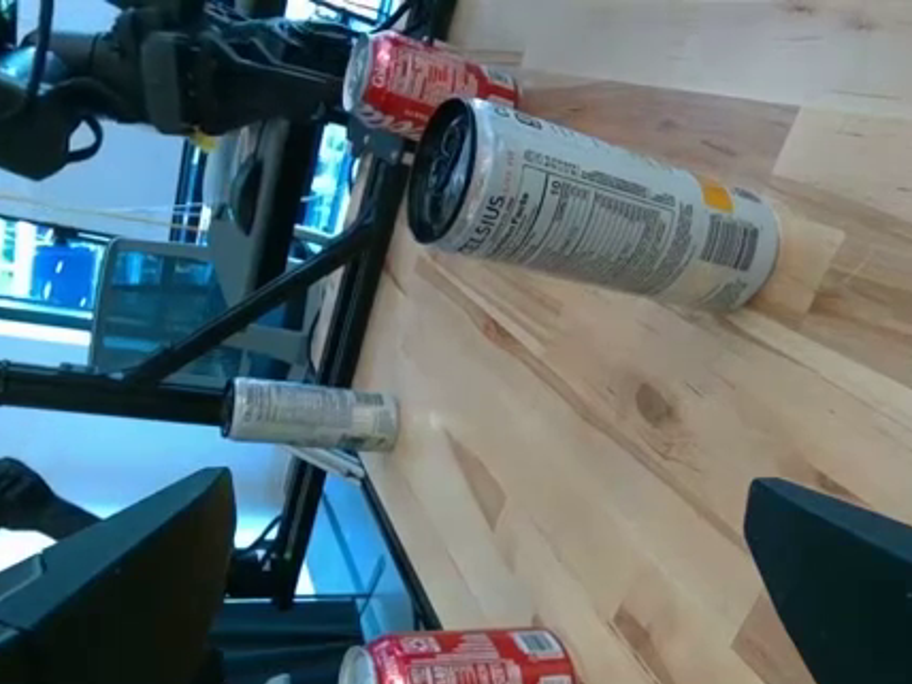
Is the grey can at x=288, y=414 closer to the image's right edge than to its left edge?
=> no
If this photo were flipped horizontally, which side of the pale can at x=535, y=199 would the grey can at x=288, y=414 appear on, left or right?
=> right
Assuming the pale can at x=535, y=199 and the grey can at x=288, y=414 were identical in real size, which would cover more pixels, the pale can at x=535, y=199 or the grey can at x=288, y=414?
=> the pale can
To stretch a string straight from the camera to one object, which needs the longer string, the pale can at x=535, y=199 or the grey can at x=288, y=414?
=> the grey can
